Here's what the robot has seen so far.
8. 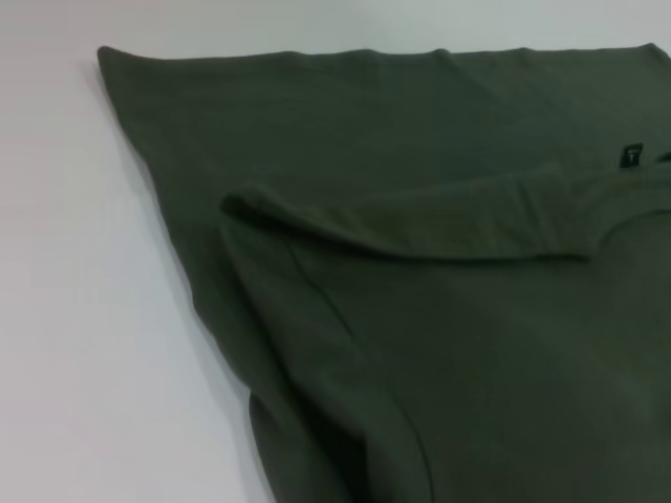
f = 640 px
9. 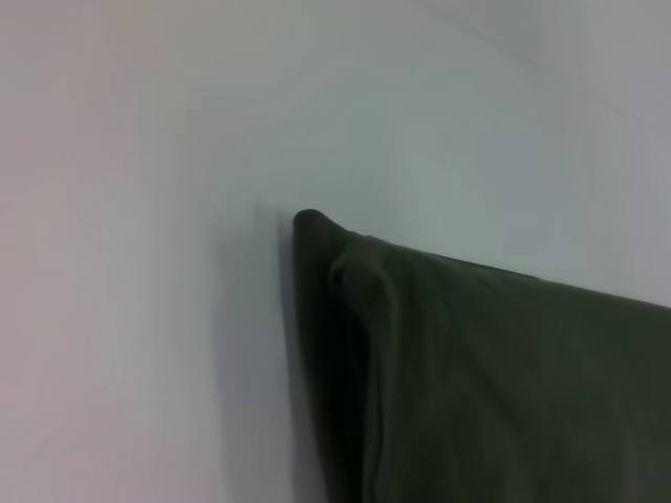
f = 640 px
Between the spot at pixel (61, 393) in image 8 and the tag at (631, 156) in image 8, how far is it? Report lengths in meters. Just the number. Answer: 0.388
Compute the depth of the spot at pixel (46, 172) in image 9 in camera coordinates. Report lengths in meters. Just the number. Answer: 0.197
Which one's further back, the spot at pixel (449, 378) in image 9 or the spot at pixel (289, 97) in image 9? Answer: spot at pixel (289, 97) in image 9
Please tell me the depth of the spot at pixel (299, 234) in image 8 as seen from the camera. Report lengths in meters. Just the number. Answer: 0.319
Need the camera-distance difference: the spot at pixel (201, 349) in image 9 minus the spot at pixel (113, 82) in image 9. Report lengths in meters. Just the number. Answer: -0.030
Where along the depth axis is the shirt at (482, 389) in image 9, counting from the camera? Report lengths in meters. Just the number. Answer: 0.245
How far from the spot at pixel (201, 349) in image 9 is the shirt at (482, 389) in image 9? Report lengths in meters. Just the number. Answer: 0.111
